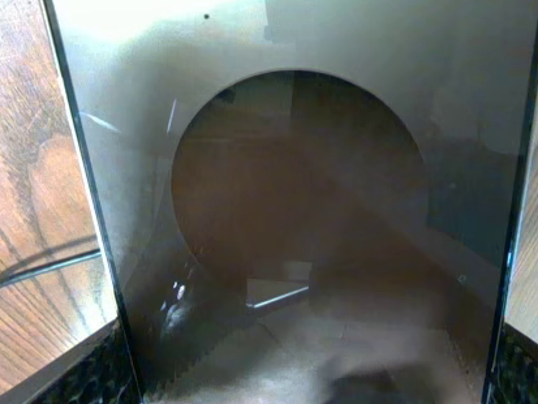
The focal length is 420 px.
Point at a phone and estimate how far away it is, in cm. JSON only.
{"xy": [300, 91], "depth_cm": 7.1}
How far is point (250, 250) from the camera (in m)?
0.082
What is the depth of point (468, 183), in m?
0.076
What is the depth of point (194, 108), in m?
0.073
